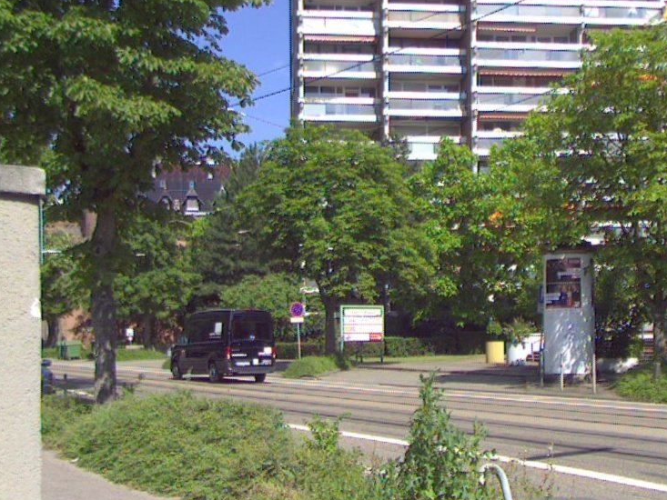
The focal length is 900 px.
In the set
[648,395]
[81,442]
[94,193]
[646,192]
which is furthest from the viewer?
[646,192]

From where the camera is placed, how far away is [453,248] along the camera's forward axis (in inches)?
1929

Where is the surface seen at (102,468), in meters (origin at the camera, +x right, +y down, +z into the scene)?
(-2.62, 2.37, 9.96)

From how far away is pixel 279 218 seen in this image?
1541 inches

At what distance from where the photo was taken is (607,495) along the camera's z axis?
8710 mm

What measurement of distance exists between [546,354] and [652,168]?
642 centimetres

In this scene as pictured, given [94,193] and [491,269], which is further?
[491,269]

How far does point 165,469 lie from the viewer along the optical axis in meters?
9.12

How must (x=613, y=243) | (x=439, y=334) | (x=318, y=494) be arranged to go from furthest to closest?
(x=439, y=334) > (x=613, y=243) > (x=318, y=494)

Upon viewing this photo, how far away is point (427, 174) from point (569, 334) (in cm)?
2519

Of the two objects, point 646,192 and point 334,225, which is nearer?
point 646,192

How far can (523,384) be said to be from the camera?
25222 mm

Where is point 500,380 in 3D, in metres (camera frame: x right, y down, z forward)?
(5.09, 3.84, 27.12)

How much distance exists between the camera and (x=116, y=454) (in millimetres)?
10042

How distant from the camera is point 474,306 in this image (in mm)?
49594

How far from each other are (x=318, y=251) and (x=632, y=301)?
41.7ft

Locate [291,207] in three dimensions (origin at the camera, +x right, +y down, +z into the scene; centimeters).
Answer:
(-182, -172, 3947)

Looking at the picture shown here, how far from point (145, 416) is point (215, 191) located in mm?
55566

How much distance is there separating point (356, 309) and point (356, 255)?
21612 mm

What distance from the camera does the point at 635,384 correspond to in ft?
72.4

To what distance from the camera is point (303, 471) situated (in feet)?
28.0

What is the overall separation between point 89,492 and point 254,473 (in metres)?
1.63

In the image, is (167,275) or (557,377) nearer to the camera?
(557,377)
